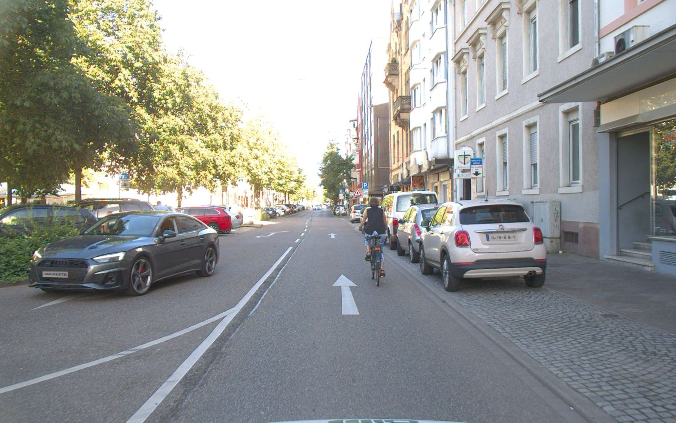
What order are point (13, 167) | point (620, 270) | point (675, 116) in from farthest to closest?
1. point (13, 167)
2. point (620, 270)
3. point (675, 116)

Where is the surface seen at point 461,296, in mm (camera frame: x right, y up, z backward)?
(1958, -1409, -9480)

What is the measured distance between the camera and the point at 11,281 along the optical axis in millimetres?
10683

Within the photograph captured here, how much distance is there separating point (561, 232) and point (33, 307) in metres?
13.0

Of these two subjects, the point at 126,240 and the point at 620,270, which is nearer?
the point at 126,240

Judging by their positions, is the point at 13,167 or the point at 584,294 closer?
the point at 584,294

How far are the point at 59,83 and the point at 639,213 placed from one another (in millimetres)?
14225

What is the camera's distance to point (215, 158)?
127 feet

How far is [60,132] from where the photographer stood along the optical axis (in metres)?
14.6

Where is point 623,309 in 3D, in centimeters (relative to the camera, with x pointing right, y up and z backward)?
(388, -134, -788)

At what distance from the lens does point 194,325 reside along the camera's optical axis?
721 centimetres

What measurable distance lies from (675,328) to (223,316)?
18.6 ft

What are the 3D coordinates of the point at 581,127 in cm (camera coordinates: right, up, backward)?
(614, 199, -1467)

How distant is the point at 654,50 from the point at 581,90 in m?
3.24

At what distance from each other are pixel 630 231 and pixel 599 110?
2765mm

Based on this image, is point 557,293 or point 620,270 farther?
point 620,270

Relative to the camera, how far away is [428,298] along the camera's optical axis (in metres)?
9.55

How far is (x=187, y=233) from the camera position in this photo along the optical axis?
1158cm

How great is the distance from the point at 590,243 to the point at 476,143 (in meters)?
11.2

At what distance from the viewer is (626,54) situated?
971 centimetres

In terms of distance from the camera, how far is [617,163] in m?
13.1

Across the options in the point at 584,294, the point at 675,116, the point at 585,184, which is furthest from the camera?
the point at 585,184

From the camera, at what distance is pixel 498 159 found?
71.6ft
